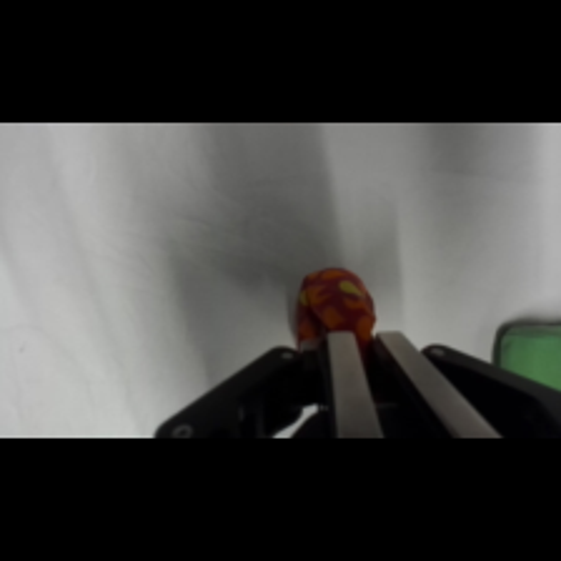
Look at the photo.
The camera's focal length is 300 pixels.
Out of the red ball at pixel column 334, row 304 and the point at column 204, row 321, closest to the camera is the red ball at pixel column 334, row 304.
The distance between the lens and the white desk at pixel column 151, row 251 is 17.9 cm.
The camera sees the green block at pixel column 532, row 351 at a depth of 19.2 cm.
Along the camera's viewing axis, the point at column 409, row 374 is 9.1 cm out.
The distance from the red ball at pixel column 334, row 304 to the white desk at pixel column 151, row 251 is 11.2 cm.
The point at column 326, row 154 lies at roughly 17.4 cm from the camera.
The camera is separated from the point at column 58, row 221 by 17.1 cm.
